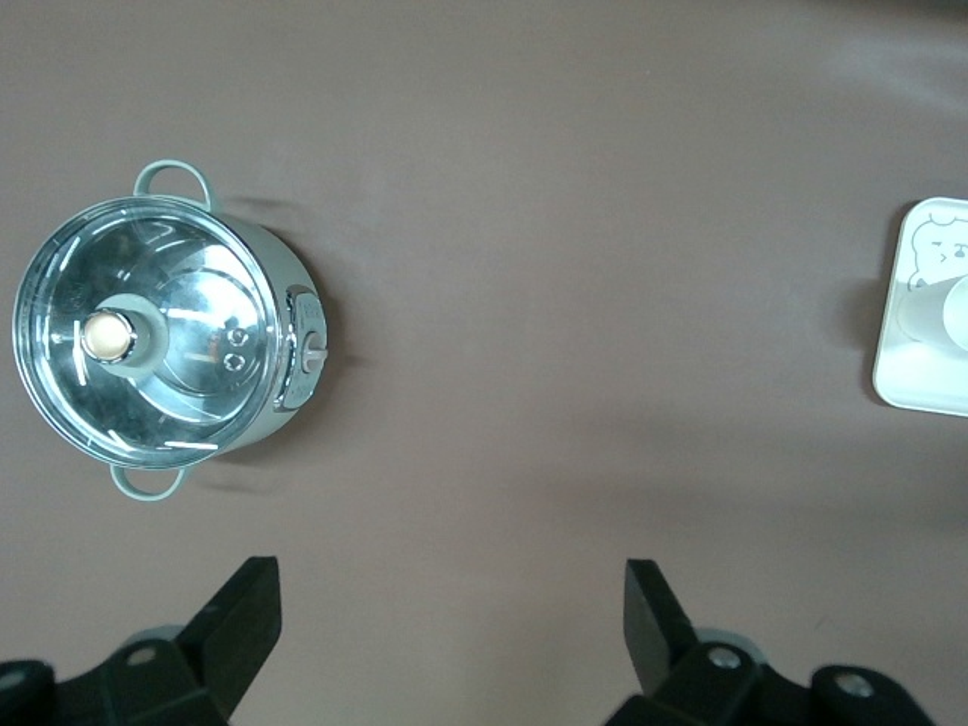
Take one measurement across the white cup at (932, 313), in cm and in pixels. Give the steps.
Actual size ~ 5.9 cm
Opposite edges: (932, 285), (932, 345)
Apparent size = 345 - 285 = 60 px
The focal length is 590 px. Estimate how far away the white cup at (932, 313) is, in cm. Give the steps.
Depth = focal length * actual size / apparent size = 590 * 5.9 / 60 = 58.0 cm
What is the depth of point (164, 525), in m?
0.67
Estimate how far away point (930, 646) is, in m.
0.65
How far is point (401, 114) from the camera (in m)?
0.62
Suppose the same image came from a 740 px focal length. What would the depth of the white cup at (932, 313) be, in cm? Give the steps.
Depth = focal length * actual size / apparent size = 740 * 5.9 / 60 = 72.8 cm
